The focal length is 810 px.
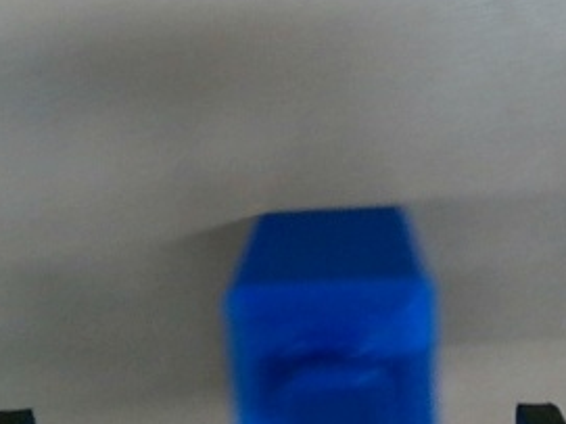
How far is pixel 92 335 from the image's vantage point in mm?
262

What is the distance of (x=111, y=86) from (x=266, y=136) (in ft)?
0.159

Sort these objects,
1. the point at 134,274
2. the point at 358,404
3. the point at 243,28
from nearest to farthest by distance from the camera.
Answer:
the point at 358,404 → the point at 243,28 → the point at 134,274

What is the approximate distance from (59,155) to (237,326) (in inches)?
3.79

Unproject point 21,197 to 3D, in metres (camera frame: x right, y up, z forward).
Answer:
(-0.080, 0.005, 0.253)

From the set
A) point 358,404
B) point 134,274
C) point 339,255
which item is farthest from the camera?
point 134,274

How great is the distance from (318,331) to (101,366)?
107 millimetres

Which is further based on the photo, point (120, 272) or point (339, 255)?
point (120, 272)

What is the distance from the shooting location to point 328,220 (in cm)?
23.4

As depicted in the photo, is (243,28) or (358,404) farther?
(243,28)

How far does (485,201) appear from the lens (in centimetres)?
24.2

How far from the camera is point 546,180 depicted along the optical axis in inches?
9.43

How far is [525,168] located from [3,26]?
16.2 cm

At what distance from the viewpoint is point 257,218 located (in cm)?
24.8

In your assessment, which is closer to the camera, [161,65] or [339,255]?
[339,255]

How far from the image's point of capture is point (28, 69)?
0.243 metres

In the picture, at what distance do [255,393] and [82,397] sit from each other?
10.1 centimetres

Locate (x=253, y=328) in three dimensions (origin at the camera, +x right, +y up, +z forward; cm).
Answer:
(-0.6, -2.6, 18.3)

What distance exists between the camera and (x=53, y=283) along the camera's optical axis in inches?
10.19

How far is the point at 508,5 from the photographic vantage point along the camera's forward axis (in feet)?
0.747

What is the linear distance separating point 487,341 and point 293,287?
0.097m

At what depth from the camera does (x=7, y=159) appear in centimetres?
25.0

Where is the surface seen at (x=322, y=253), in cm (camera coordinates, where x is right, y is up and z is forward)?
(1.0, -1.0, 20.5)
